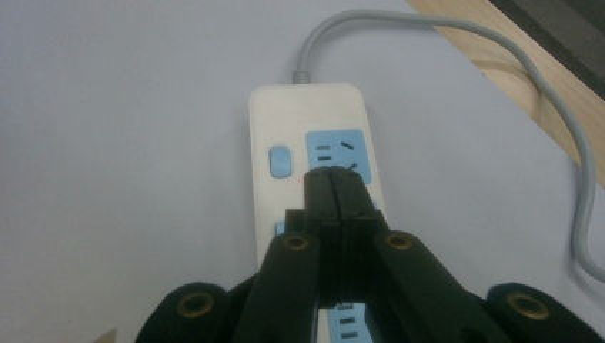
Tell me how far into the scene pixel (x=465, y=263) sits, measured from the camera. [meters] Answer: 0.195
Guess how far pixel (x=189, y=137) is from the lens. [meters] Answer: 0.203
hey which is further back, pixel (x=511, y=47) or pixel (x=123, y=316) Answer: pixel (x=511, y=47)
Is the small blue rounded button at pixel (x=278, y=162) nearer the camera than pixel (x=497, y=76), or is it the reverse? Answer: small blue rounded button at pixel (x=278, y=162)
